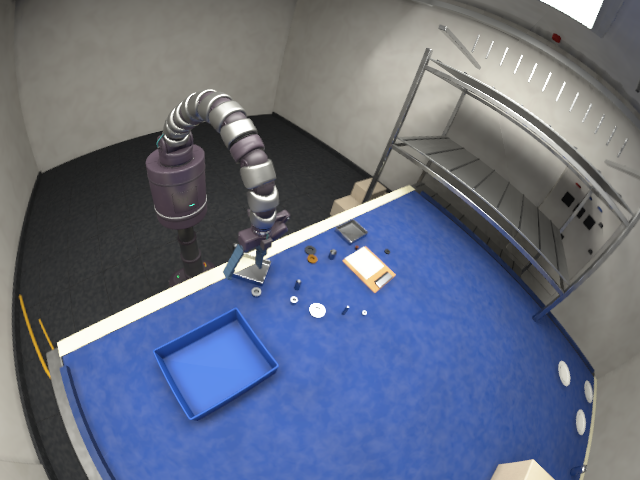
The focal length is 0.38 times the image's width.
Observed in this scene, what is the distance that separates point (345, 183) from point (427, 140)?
1.75 metres

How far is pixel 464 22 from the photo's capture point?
1.79 meters

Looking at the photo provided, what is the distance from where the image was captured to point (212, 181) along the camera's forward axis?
2933 mm

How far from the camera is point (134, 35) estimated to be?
6.725 ft

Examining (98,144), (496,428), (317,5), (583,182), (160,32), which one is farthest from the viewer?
(317,5)

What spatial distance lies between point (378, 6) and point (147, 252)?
14.681 feet

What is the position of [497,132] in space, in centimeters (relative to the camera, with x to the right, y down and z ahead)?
(213.7, -129.4, 220.8)

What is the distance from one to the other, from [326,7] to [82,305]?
546.8cm

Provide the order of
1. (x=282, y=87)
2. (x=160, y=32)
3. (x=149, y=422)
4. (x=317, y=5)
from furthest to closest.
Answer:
(x=282, y=87)
(x=317, y=5)
(x=160, y=32)
(x=149, y=422)

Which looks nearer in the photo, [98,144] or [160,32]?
[160,32]

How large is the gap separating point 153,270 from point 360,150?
11.359ft

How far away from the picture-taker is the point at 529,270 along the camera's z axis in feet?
7.63

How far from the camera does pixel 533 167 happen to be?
201.6 centimetres

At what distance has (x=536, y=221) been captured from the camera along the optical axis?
5.202 feet

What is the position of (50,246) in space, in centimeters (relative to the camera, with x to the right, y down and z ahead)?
(-304.7, 7.3, 154.9)

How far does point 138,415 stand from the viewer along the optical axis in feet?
1.72

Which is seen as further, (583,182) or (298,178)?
(298,178)

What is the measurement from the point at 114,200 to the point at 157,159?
7.474 feet

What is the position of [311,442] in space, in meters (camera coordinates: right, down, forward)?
(-0.029, 0.700, 0.644)

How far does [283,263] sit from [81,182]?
11.858 feet

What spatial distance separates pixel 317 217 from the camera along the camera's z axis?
2.93m

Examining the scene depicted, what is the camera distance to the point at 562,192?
1746 millimetres

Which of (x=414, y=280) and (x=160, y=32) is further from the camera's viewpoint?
(x=160, y=32)
